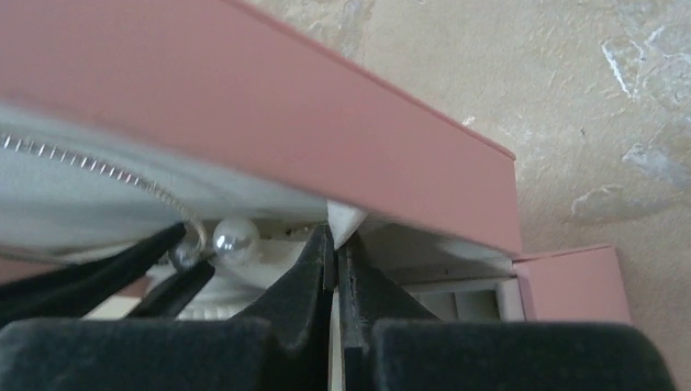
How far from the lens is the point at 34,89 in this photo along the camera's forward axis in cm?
6.4

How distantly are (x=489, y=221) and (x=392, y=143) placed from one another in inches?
1.33

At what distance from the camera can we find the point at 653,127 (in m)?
0.168

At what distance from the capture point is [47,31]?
0.065 metres

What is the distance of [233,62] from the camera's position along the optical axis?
0.268 ft

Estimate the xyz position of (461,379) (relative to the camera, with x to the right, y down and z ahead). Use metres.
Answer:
(0.008, 0.012, 0.032)

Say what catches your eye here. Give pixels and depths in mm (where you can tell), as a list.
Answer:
- thin silvery wire hoop (33,146)
- mottled beige tabletop (637,81): 172 mm
- pink rectangular box lid (198,58): 78 mm

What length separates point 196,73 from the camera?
0.254 feet

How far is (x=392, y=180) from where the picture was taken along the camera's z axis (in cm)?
10.0

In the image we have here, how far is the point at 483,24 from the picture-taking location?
8.49 inches

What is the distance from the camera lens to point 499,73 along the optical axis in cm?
21.0

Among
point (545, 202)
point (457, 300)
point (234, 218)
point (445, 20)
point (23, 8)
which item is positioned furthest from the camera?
point (445, 20)

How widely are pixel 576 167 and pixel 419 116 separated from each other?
0.356 feet

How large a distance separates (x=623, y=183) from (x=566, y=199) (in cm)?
2.1

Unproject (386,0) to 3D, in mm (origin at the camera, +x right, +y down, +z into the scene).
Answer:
(22, -106, 257)

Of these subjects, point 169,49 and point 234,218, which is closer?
point 169,49

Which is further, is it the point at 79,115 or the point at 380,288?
the point at 380,288

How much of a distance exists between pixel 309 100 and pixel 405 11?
0.589ft
